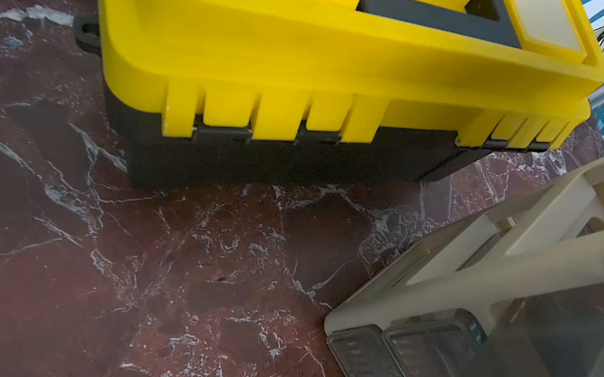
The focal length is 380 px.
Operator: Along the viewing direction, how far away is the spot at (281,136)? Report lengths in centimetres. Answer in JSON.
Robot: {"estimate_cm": 20.1}
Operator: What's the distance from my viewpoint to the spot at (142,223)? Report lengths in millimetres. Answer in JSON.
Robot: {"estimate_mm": 281}
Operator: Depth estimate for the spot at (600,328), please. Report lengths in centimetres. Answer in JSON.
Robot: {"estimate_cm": 12.9}
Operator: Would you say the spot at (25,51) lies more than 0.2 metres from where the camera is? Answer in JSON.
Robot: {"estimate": true}
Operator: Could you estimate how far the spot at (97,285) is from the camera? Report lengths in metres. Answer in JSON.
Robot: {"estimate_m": 0.251}
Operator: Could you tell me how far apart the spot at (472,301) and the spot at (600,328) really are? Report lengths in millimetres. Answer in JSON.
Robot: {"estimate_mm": 60}
